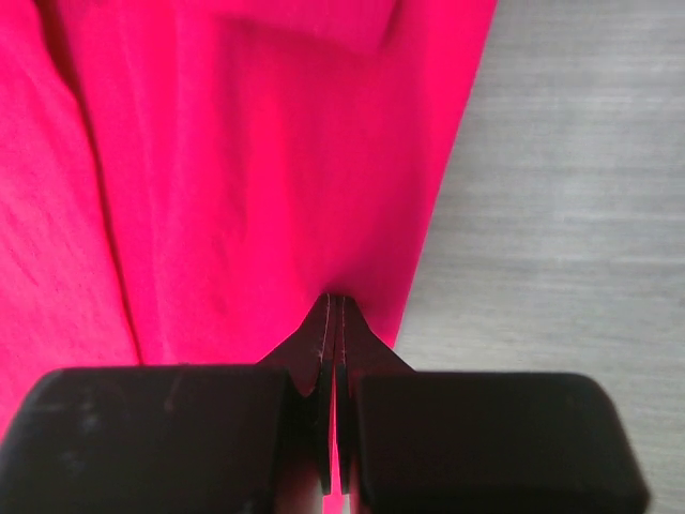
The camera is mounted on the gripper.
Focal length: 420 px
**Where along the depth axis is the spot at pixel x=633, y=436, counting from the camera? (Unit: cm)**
~16.0 cm

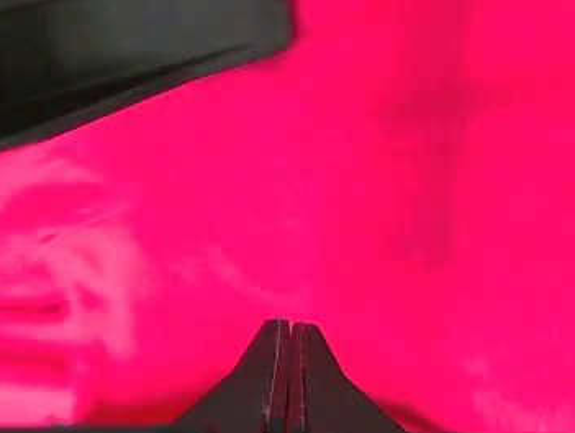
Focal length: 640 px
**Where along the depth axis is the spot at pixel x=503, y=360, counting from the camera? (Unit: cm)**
~16.9 cm

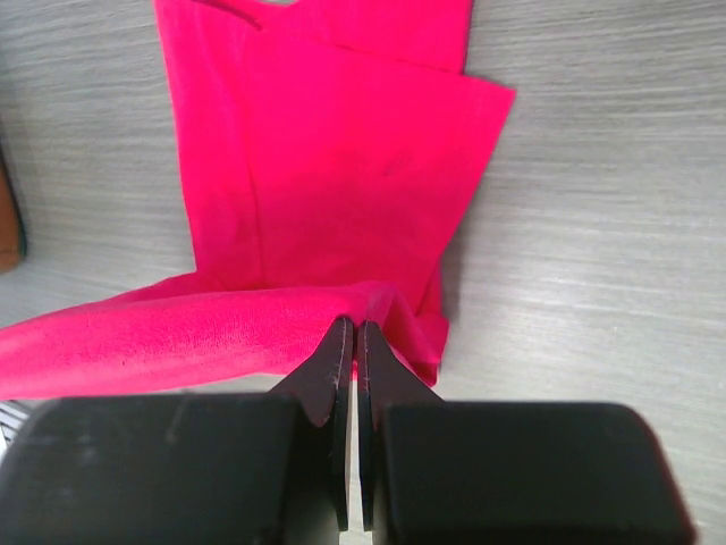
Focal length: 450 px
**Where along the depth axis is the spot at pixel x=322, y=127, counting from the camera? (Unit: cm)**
~29.3 cm

